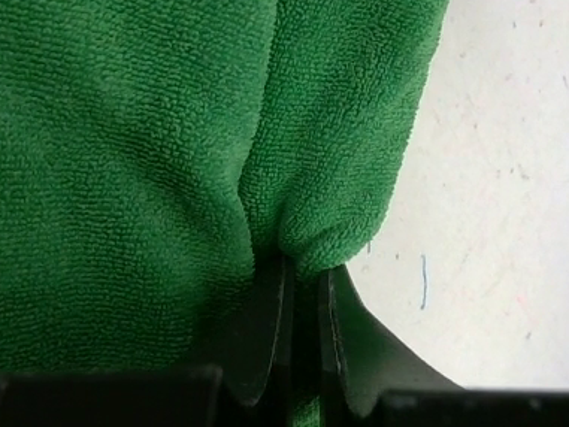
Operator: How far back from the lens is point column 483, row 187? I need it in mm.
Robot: 253 mm
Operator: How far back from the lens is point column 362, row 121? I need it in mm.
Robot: 126 mm
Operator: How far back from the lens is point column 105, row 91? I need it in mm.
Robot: 102 mm
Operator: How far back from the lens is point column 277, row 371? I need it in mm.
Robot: 80 mm
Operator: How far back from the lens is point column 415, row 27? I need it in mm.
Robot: 120 mm
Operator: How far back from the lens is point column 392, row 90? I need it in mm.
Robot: 125 mm
